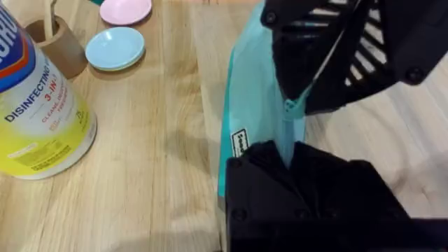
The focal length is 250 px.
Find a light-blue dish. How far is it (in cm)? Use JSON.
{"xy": [115, 47], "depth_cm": 35.2}
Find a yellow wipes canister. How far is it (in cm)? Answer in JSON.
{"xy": [38, 105], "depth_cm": 21.1}
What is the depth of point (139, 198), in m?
0.261
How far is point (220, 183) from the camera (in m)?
0.249
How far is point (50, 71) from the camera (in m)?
0.225
